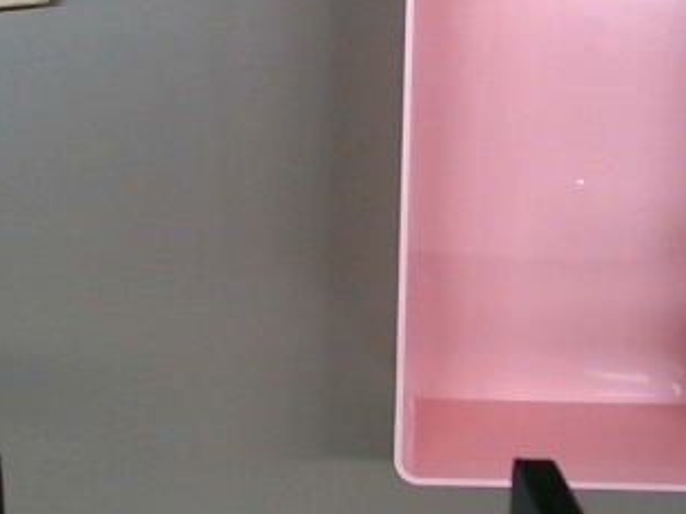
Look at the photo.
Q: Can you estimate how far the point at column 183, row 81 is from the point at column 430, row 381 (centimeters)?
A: Estimated: 26 cm.
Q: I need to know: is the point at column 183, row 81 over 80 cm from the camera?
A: Nope.
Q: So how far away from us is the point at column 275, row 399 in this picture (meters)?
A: I'd estimate 0.61 m.
